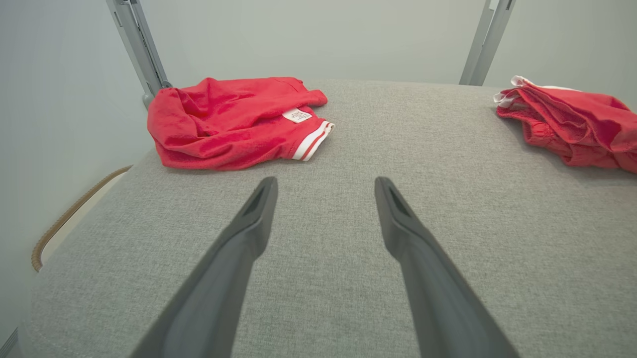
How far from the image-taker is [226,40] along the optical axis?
0.732m

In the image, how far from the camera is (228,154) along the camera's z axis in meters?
0.246

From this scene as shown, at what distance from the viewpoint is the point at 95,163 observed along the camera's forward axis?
0.554 m

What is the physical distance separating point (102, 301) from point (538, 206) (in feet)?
1.218

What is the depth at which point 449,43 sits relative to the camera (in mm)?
677

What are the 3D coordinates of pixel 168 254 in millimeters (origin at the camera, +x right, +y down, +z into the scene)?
(-122, 68, 195)

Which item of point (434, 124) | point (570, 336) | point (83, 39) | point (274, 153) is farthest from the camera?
point (83, 39)

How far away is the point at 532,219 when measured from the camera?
0.206 metres

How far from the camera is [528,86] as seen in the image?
0.941ft

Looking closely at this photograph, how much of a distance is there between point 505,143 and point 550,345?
20.9 centimetres

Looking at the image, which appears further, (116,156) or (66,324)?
(116,156)

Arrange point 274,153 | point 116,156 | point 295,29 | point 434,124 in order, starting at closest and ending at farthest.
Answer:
point 274,153 < point 434,124 < point 116,156 < point 295,29

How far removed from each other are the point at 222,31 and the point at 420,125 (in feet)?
2.239

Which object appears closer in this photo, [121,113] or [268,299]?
[268,299]

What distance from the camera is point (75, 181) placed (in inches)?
19.84

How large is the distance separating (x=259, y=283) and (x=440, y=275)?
149mm

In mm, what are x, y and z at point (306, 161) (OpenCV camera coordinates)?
(-12, -10, 266)

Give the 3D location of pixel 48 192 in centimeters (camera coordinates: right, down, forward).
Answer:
(-52.8, 4.2, 44.7)

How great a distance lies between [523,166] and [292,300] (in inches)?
10.52

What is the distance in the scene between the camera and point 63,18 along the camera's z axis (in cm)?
46.2

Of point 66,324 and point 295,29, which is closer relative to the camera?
point 66,324

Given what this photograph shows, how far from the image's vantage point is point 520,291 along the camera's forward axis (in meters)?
0.169

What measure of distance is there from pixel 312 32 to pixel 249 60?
0.715 feet
